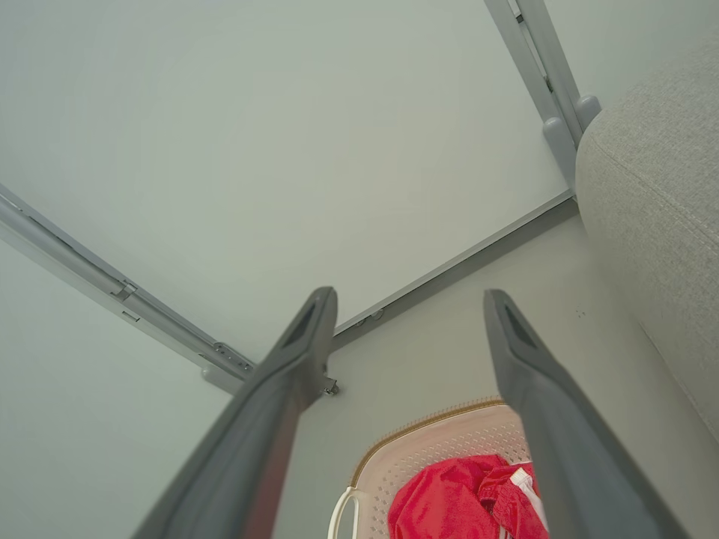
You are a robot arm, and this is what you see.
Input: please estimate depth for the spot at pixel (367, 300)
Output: About 92.5 centimetres.
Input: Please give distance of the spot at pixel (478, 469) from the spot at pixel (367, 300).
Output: About 50.2 centimetres.
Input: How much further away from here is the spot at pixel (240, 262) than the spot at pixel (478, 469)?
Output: About 39.4 centimetres.
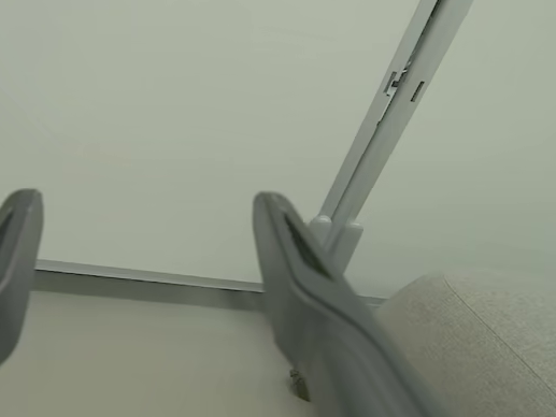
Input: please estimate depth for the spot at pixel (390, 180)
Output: About 97.3 centimetres.
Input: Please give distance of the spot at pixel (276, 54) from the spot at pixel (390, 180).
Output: About 32.8 centimetres.
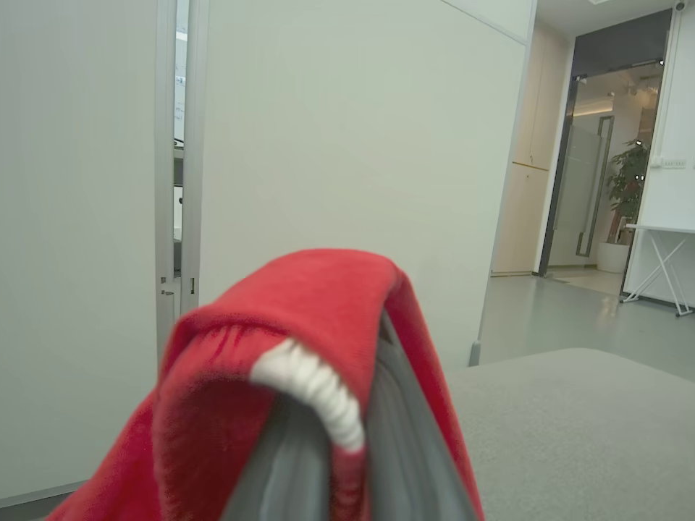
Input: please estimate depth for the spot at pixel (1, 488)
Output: About 62.2 centimetres.
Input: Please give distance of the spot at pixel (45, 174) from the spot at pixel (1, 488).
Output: About 60.5 centimetres.
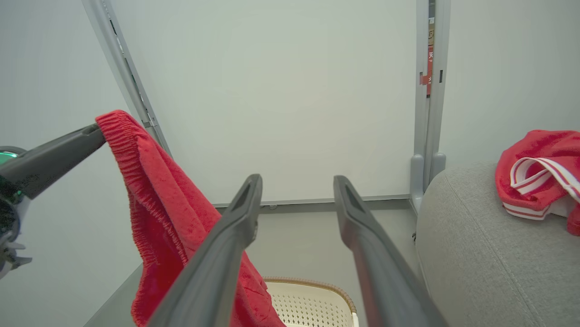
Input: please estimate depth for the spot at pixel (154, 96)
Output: About 84.2 centimetres.
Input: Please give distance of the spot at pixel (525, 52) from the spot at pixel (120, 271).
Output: About 132.7 centimetres.
